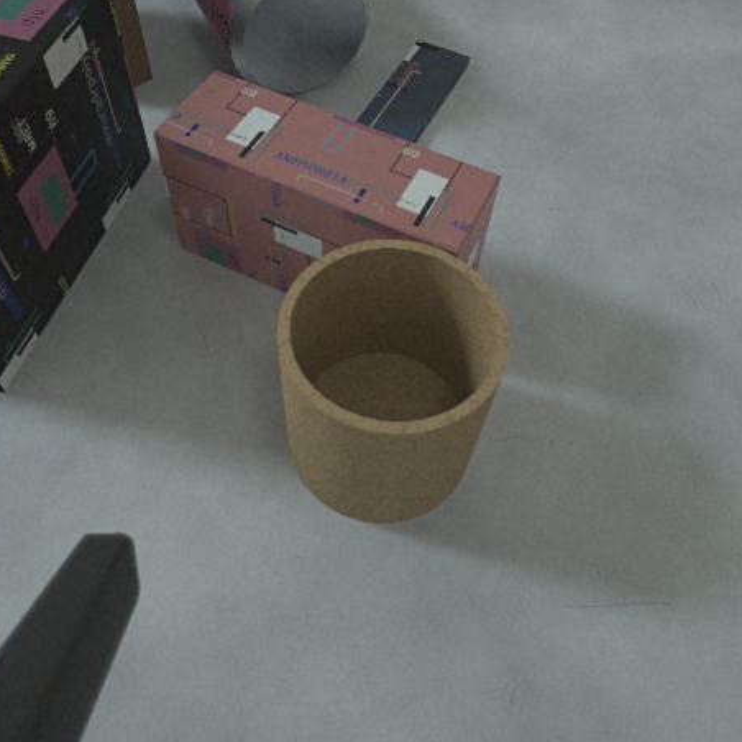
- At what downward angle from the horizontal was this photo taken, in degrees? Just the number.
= 59
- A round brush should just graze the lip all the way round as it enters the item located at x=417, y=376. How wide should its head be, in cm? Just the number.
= 5.6
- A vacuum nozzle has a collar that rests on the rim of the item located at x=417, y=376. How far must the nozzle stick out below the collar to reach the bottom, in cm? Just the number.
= 5.7
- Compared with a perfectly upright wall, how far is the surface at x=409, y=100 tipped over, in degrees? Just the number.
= 90
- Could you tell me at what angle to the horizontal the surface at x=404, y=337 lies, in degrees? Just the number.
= 89
